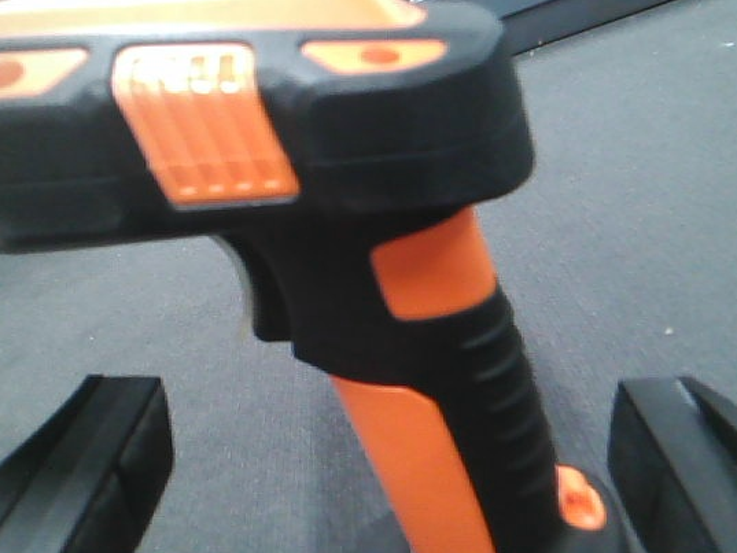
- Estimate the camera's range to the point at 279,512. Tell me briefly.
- The camera depth at the point at 279,512 is 9.7 inches.
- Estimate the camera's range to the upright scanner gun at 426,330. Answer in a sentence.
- The camera depth at the upright scanner gun at 426,330 is 5.0 inches.
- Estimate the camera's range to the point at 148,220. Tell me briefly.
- The camera depth at the point at 148,220 is 4.3 inches.
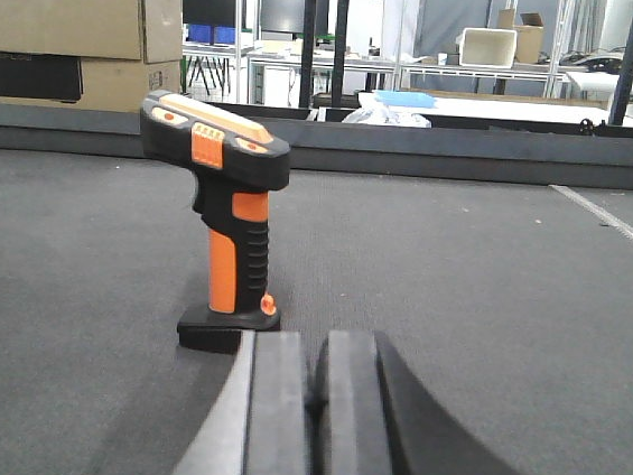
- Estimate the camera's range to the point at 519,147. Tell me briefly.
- The camera depth at the point at 519,147 is 36.1 inches.
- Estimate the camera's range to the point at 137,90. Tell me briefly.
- The camera depth at the point at 137,90 is 37.6 inches.
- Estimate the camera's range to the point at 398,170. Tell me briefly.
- The camera depth at the point at 398,170 is 37.0 inches.
